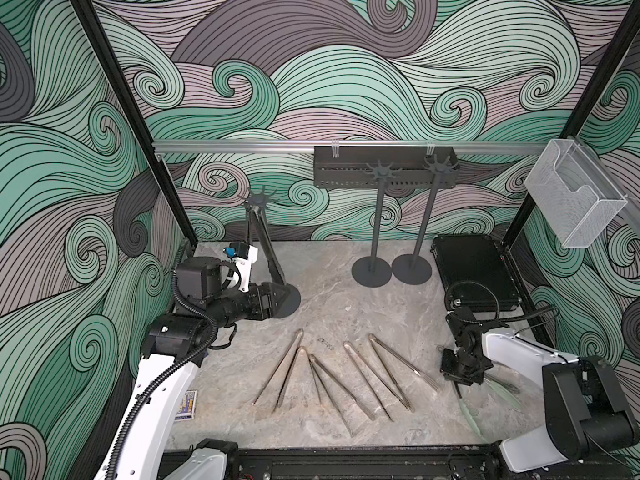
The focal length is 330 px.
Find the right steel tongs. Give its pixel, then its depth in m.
(350, 357), 0.941 m
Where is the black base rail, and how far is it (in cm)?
(475, 469), 75.0 cm
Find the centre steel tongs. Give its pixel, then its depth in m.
(327, 383), 0.897 m
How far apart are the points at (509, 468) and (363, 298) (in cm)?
58.5
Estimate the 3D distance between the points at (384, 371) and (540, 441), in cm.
42.0
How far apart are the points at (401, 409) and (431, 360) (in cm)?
16.8
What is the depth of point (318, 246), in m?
1.23
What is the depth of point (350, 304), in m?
1.06
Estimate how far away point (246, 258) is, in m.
0.62
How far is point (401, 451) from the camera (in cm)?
81.6
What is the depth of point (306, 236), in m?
1.26
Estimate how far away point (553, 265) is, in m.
1.03
